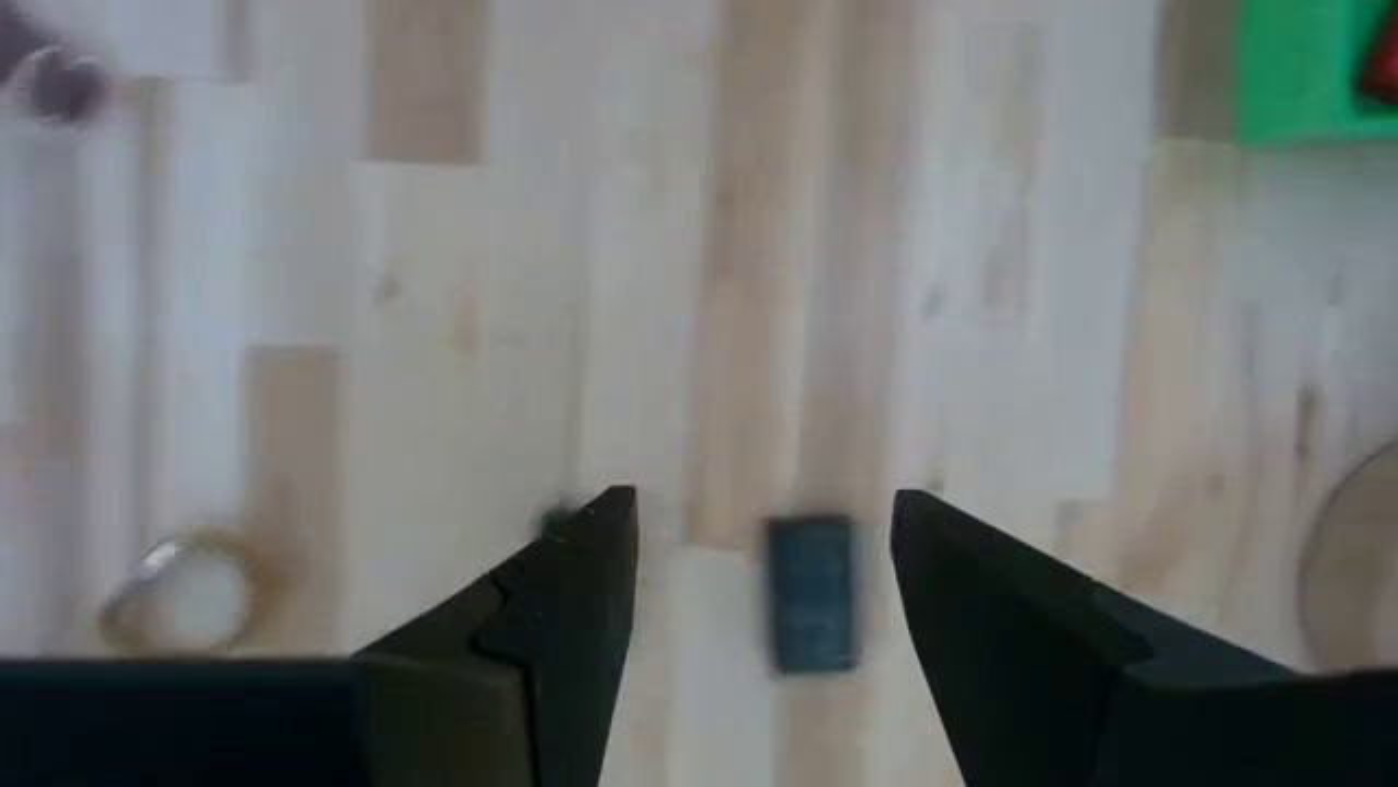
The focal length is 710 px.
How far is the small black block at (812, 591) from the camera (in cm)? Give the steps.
True size: about 6.2 cm
Edges: (810, 514), (816, 672)
Apparent size = sqrt((816 - 810)^2 + (672 - 514)^2) = 158 px
Depth = focal length * true size / apparent size = 710 * 6.2 / 158 = 27.9 cm
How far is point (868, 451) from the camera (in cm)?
29.0
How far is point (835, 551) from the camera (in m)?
0.277
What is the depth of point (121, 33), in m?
0.270
